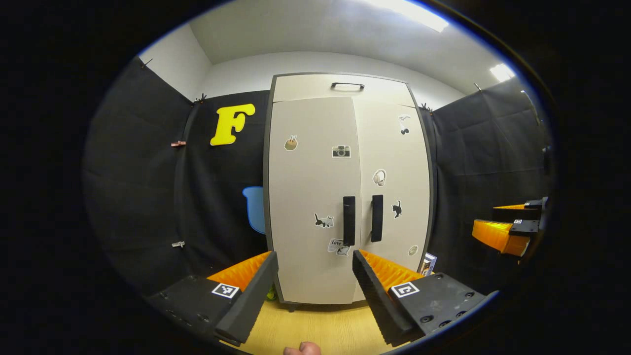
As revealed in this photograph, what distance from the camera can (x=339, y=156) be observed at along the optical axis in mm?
444

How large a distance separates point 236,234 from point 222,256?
22.6 cm

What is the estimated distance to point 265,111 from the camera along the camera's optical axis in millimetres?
924

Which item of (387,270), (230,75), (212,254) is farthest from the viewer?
(230,75)

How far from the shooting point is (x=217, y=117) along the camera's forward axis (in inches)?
34.01

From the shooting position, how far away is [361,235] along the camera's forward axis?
42.2 cm

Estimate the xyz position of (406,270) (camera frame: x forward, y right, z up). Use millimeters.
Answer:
(87, 70, -80)

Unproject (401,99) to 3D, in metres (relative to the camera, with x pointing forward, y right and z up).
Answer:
(0.453, 0.320, 0.339)

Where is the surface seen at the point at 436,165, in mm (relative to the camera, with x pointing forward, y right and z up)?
(964, 947, 125)

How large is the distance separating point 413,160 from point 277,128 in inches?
17.73

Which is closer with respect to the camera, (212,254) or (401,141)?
(401,141)

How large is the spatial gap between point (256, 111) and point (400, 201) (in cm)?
100.9

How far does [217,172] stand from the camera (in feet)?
2.748

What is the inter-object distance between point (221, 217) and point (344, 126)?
881 millimetres

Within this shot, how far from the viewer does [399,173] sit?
1.428ft

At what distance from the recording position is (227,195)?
848mm

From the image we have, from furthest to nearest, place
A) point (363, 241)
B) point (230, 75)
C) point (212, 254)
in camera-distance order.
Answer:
point (230, 75) → point (212, 254) → point (363, 241)

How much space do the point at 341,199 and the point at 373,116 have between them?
32.0cm

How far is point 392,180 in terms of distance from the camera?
43.4 centimetres

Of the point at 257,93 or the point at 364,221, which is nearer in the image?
the point at 364,221

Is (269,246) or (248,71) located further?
(248,71)

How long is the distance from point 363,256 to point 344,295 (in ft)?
1.583

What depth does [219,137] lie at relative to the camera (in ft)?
2.806
